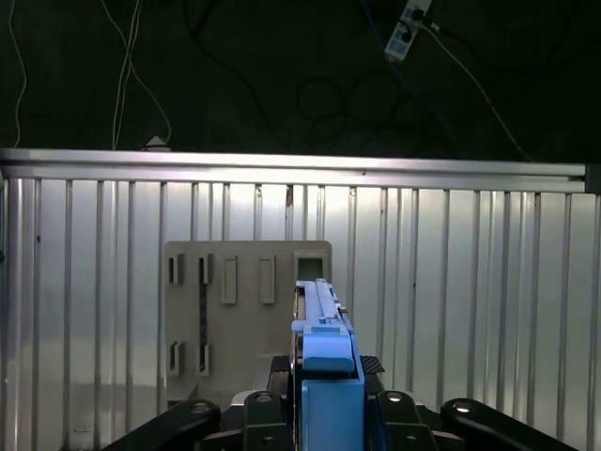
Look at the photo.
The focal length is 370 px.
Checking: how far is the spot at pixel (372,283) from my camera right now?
47.6 centimeters.
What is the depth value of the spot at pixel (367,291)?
47.6 centimeters.
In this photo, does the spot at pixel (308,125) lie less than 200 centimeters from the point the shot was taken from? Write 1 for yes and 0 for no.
1
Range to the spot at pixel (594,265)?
47.9 centimeters.
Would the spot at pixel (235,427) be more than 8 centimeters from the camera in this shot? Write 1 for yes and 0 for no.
1
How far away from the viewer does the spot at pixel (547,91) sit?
131.1 centimeters.
